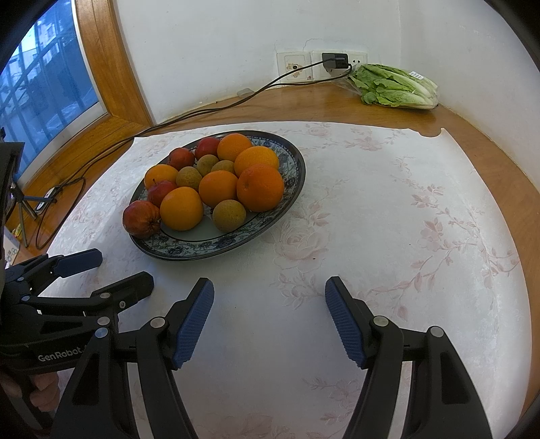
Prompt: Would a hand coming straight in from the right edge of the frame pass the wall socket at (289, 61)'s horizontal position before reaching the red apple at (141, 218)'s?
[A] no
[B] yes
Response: B

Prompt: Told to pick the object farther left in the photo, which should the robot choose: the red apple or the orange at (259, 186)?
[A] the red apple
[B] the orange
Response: A

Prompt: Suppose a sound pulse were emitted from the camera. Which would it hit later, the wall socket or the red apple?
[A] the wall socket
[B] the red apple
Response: A

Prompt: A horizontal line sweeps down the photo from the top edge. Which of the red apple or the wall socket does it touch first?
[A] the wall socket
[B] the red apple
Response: A

